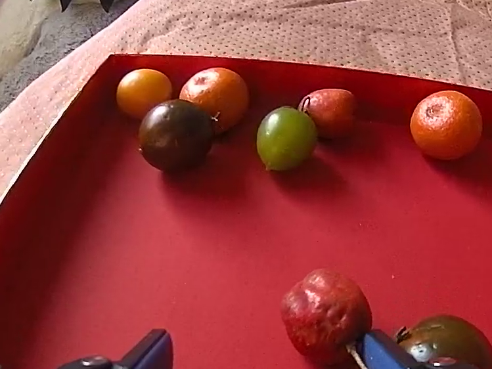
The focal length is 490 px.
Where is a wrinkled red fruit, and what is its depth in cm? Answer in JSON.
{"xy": [326, 313], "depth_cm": 15.9}
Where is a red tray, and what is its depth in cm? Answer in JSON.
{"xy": [96, 251], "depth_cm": 21.4}
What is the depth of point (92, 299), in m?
0.196
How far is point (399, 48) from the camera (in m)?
0.368
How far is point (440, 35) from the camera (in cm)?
39.0
